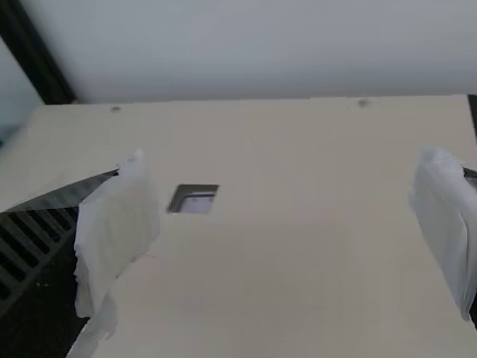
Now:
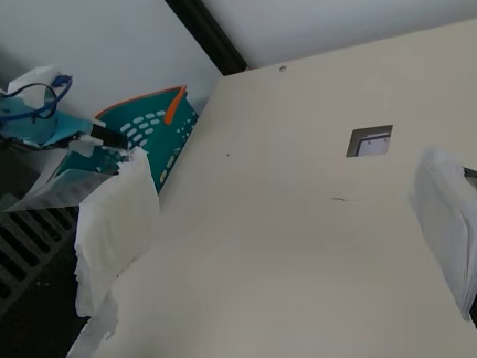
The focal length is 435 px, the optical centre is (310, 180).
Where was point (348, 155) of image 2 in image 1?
[169, 210]
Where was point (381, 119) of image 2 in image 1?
[209, 178]
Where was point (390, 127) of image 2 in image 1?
[216, 187]
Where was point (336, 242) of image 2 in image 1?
[142, 302]
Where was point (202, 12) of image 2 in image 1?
[28, 32]
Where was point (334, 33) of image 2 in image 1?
[176, 84]
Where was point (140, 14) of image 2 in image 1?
out of view
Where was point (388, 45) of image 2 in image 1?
[227, 106]
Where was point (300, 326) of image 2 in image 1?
out of view
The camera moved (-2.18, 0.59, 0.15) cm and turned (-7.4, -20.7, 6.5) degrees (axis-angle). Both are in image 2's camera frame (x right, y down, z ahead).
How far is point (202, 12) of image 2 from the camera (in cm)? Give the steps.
In image 1: (28, 32)
Lens distortion: small
With the camera's turn undone = (28, 32) rotated by (7.4, 20.7, -6.5) degrees = (193, 16)
Shift in x = 193 - 202 = -9 px, too small to triangulate
Depth: about 82.3 cm
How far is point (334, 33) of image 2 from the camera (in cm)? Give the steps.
In image 1: (176, 84)
Lens distortion: small
With the camera's turn undone = (176, 84) rotated by (7.4, 20.7, -6.5) degrees = (322, 36)
Shift in x = 322 - 334 = -12 px
Pixels from centre = 322 - 310 = 12 px
Depth = (focal length * move right - pixels from centre * move ahead) / shift = (435 * (-2.18) - 12 * 0.15) / (-12) = (-948.3 - 1.8) / (-12) = -950.1 / (-12) = 79.2 cm
